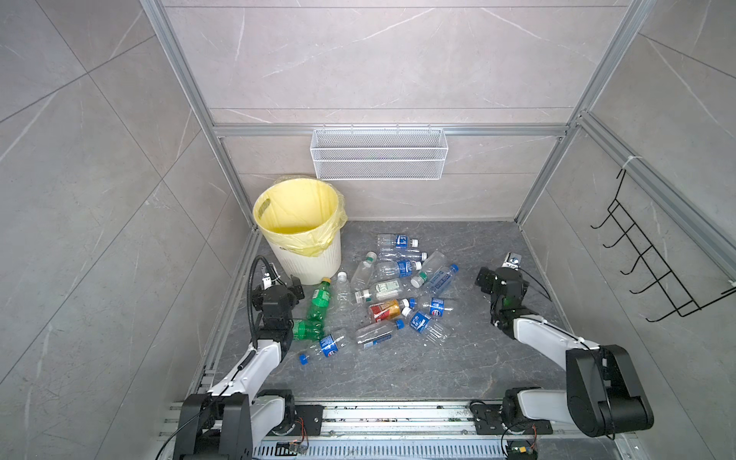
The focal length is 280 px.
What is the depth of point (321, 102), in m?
0.880
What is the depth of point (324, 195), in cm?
95.3
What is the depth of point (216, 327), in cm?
97.2
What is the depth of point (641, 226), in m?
0.715
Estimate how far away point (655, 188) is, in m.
0.651
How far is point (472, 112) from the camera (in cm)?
91.1
